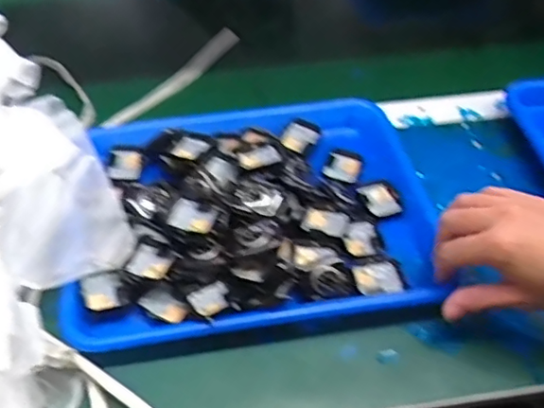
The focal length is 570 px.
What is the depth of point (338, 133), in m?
0.496
